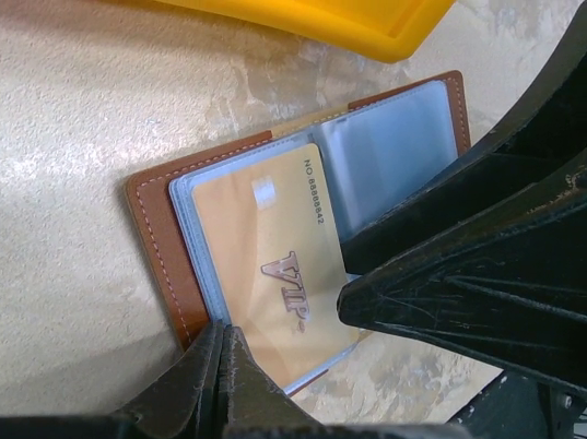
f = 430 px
Query: Is the gold card at (x=267, y=217) left or right of the gripper, and by how much? (Unit: millimetres)
Result: right 16
Query: What lateral offset separates the yellow bin at (x=382, y=28) from the gripper's fingertips? (Unit: millimetres)
Result: right 55
Query: How far forward, along the gripper's axis, is the gold card at (x=267, y=217) from the tips of the jaws? (Unit: millimetres)
Result: 31
Query: Distance the end effector must still advance to come level with the yellow bin at (x=382, y=28)? (Unit: millimetres)
Result: 75
